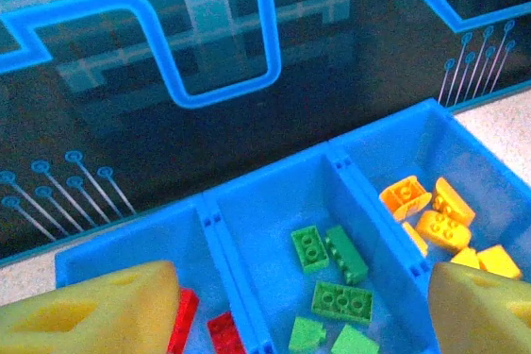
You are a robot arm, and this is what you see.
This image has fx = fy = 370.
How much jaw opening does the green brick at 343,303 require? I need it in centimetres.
roughly 3.4 cm
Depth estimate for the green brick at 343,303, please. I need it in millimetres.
Estimated at 400 mm.
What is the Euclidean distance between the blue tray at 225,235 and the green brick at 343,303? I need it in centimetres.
Roughly 15.3 cm in a straight line.
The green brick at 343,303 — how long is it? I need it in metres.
Maybe 0.064 m.
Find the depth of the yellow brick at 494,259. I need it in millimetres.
Depth: 403 mm.
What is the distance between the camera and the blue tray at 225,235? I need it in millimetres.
The depth is 359 mm.
